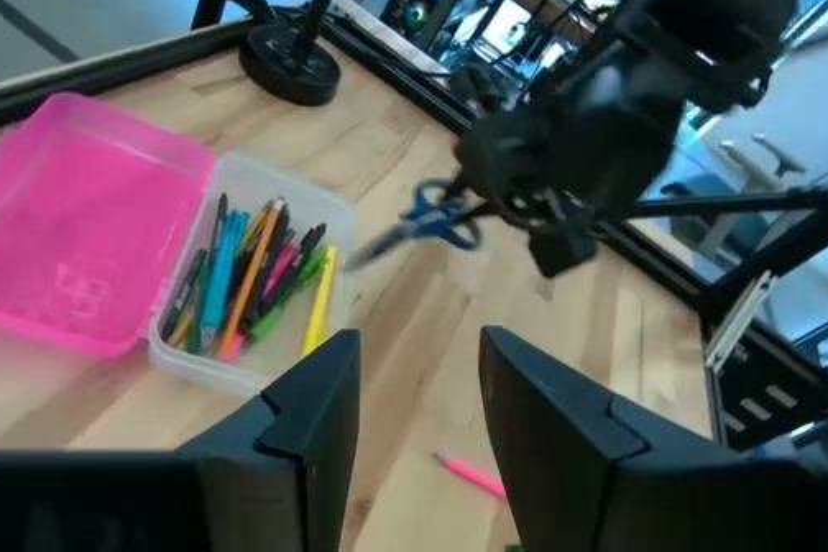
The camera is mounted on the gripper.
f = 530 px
- the blue scissors left/right of gripper: right
- gripper advance needed to reach the blue scissors: 0.352 metres
